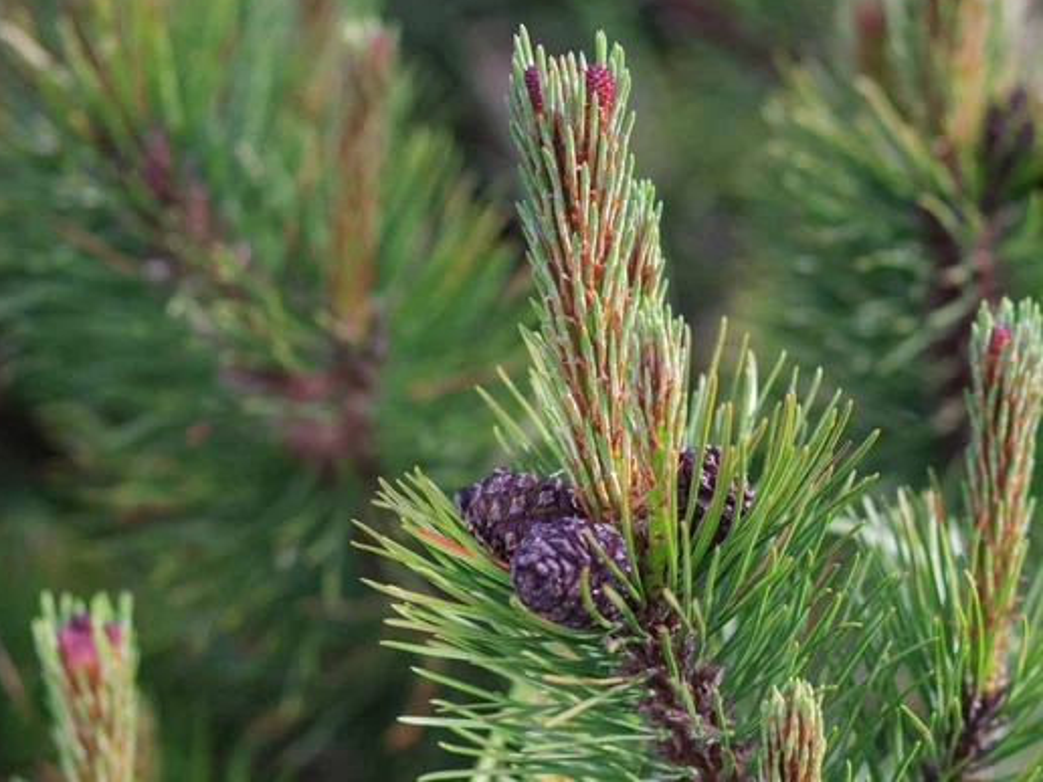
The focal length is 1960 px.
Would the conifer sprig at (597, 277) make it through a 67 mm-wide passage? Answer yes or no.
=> yes
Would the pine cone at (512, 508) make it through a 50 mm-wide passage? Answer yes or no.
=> yes
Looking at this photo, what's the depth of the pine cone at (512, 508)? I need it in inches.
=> Around 17.8 in.
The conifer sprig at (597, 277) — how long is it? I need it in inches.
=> 4.1 in or so.
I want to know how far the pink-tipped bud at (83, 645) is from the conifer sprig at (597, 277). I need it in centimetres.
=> 17.2 cm or so.
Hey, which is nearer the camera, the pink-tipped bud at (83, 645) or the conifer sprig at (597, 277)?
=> The conifer sprig is closer to the camera.
